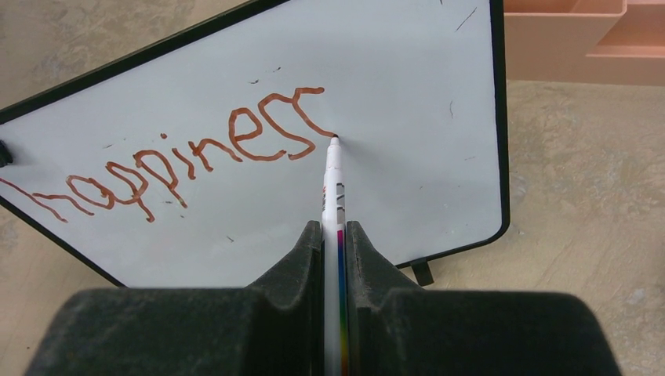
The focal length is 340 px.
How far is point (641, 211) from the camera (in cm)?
27.0
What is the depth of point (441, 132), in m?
0.19
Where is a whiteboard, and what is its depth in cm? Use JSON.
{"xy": [365, 70], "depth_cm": 16.5}
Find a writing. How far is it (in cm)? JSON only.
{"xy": [148, 158], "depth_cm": 19.4}
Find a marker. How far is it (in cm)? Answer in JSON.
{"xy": [333, 218], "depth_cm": 13.2}
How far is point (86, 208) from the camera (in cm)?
21.5
